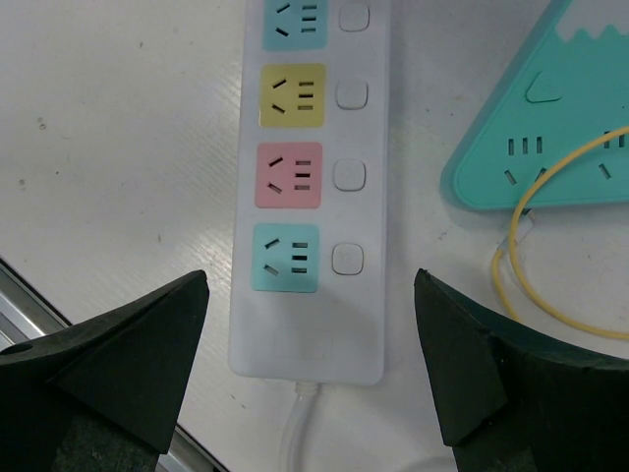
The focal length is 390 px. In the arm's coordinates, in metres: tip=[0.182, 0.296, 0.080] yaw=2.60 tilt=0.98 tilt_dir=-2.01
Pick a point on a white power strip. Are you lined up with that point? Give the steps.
White power strip: pixel (307, 322)
Spot straight below the gripper: (325, 279)
Offset right in the picture ≈ -0.009 m
Offset up in the picture ≈ -0.020 m
Picture right, in the arm's axes = (cos(yaw), sin(yaw)) = (cos(2.60), sin(2.60)) = (-0.857, 0.516)
Picture up, in the arm's axes = (-sin(yaw), cos(yaw)) = (-0.516, -0.857)
Move = offset right × picture right + offset up × picture up = -0.009 × (-0.857, 0.516) + (-0.020) × (-0.516, -0.857) = (0.018, 0.012) m
Target = tip + move = (0.182, 0.296) + (0.018, 0.012) = (0.200, 0.308) m
Distance to move = √(0.018² + 0.012²) = 0.022 m
Lined up (within 0.02 m)? 0.022 ≥ 0.02, so no
